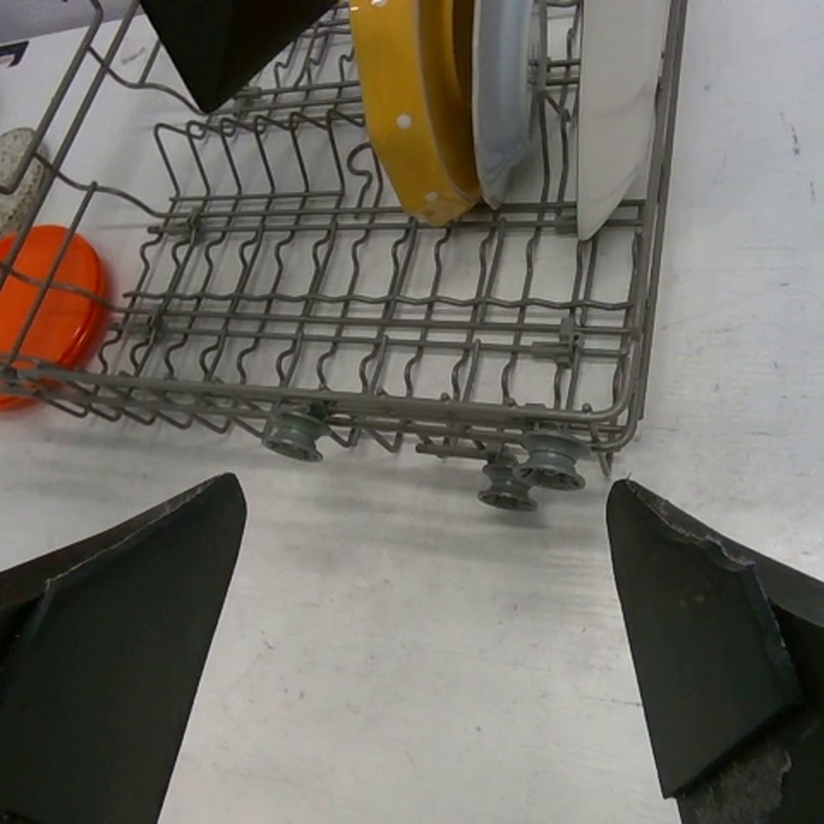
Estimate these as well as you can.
(1) Judging by the camera view, is the orange plate near (64,330) within 20 centimeters of the gripper's fingertips, straight-line?
A) No
B) Yes
Solution: A
(2) As seen in the frame, on which horizontal side of the fingertips is the dish rack near (285,309)?
A) left
B) right
Solution: A
(3) Is the gripper's fingertip position short of the dish rack near (285,309) after moving 16 centimeters forward?
A) Yes
B) No
Solution: A
